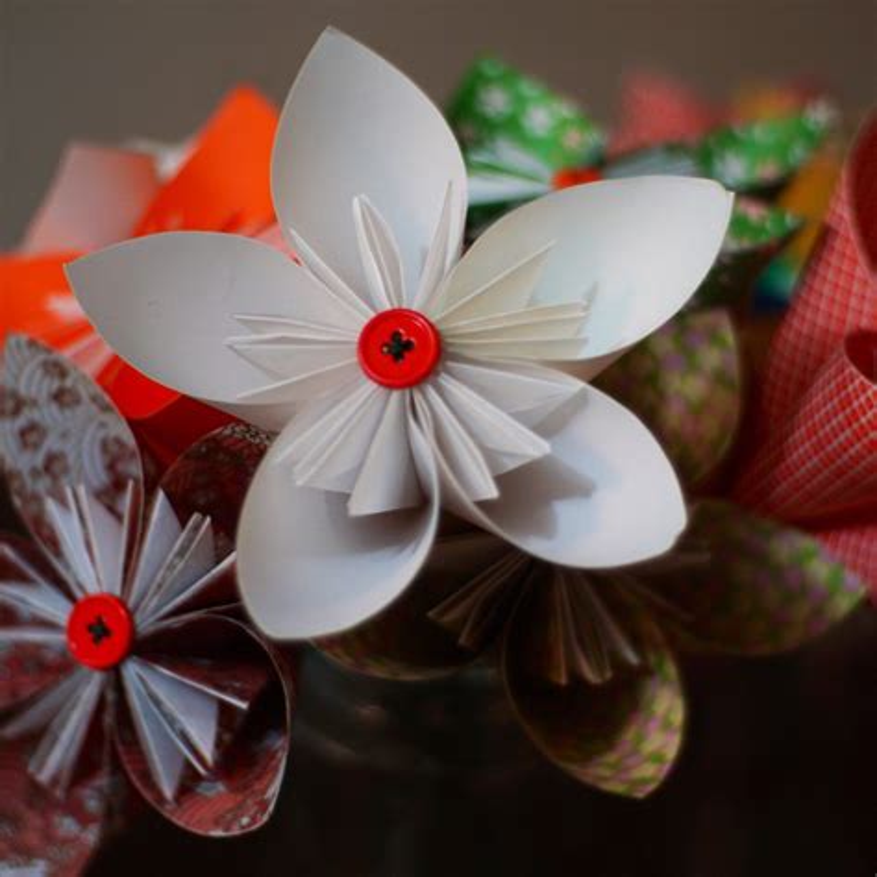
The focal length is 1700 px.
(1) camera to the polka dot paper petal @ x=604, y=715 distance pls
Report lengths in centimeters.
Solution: Depth: 29.2 centimeters.
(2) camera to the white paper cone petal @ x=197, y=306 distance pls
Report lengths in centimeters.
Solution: Depth: 26.6 centimeters.
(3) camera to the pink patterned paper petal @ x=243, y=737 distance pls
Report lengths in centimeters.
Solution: Depth: 28.2 centimeters.
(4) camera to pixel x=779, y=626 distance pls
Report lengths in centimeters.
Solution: Depth: 30.2 centimeters.
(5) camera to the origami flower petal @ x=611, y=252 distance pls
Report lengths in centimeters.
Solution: Depth: 26.9 centimeters.
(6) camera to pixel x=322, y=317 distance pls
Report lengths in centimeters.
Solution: Depth: 26.7 centimeters.
